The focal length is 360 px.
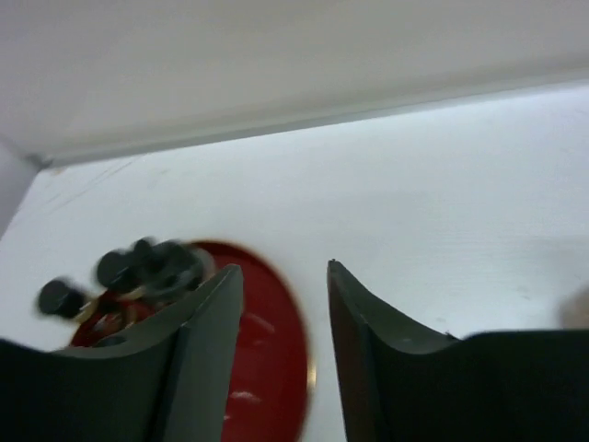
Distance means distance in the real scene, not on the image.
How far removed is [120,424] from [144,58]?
514mm

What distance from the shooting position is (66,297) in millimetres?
349

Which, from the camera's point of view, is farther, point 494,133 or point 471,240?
point 494,133

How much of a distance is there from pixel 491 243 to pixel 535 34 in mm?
231

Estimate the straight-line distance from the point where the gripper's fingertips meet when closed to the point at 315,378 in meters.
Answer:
0.230

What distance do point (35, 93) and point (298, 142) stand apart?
16.68 inches

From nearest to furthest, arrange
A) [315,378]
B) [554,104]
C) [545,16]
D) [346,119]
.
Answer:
[315,378], [545,16], [554,104], [346,119]

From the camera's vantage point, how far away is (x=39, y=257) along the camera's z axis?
1.819 feet

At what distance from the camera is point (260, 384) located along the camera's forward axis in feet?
1.151

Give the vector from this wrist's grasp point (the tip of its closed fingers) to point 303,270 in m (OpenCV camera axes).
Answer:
(0.013, 0.032, 0.255)

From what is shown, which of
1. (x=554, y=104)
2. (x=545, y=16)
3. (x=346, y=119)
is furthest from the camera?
(x=346, y=119)

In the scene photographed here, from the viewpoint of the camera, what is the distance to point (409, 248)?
0.378 metres

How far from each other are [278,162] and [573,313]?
36.2 centimetres

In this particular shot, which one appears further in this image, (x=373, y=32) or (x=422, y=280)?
(x=373, y=32)

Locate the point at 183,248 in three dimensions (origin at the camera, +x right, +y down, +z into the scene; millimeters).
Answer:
(-100, 21, 321)

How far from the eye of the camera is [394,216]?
402 millimetres

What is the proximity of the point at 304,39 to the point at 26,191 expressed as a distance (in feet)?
1.908

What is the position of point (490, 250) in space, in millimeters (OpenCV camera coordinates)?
(190, 25, 351)

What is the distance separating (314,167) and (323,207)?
0.067m

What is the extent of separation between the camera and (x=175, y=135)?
602mm

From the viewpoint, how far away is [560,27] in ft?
1.220

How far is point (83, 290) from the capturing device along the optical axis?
372mm

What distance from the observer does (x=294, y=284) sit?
39.8 cm

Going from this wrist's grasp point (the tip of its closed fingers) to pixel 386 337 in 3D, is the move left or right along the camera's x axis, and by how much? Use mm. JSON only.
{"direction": "right", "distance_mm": 23}

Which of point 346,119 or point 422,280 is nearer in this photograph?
point 422,280

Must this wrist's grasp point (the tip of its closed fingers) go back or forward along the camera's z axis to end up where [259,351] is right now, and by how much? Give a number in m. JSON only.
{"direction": "forward", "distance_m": 0.219}

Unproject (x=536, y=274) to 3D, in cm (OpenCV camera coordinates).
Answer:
(22.0, 4.6, 32.8)
